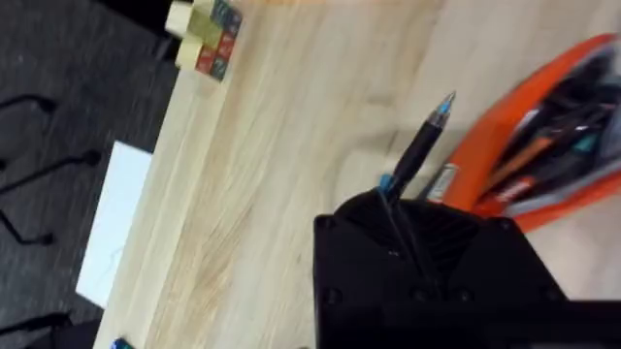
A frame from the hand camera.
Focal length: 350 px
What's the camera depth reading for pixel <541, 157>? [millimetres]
315 mm
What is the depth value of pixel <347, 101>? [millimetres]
414 mm
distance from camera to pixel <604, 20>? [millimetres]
334 mm
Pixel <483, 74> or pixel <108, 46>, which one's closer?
pixel <483, 74>
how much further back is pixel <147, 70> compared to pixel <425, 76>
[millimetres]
1258 mm
